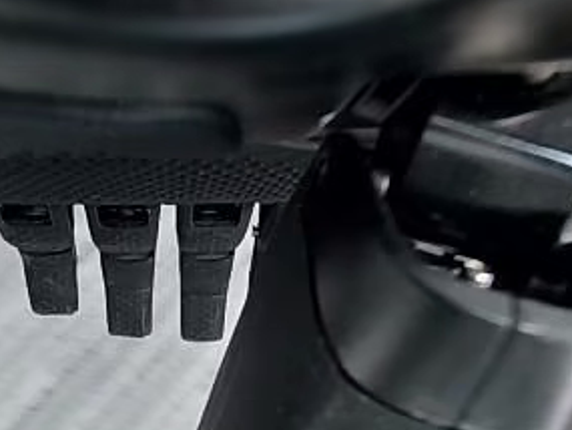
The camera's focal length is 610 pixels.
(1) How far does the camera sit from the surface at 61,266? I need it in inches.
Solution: 6.1 inches.
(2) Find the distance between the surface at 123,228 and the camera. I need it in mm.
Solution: The camera is 131 millimeters from the surface at 123,228.
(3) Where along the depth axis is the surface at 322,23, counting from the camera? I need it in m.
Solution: It's roughly 0.051 meters from the lens.
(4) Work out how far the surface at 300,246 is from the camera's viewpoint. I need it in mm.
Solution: Approximately 59 millimeters.
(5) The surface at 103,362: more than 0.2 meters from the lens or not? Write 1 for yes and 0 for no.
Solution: 1
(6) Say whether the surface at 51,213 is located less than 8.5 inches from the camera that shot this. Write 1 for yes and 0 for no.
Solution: 1
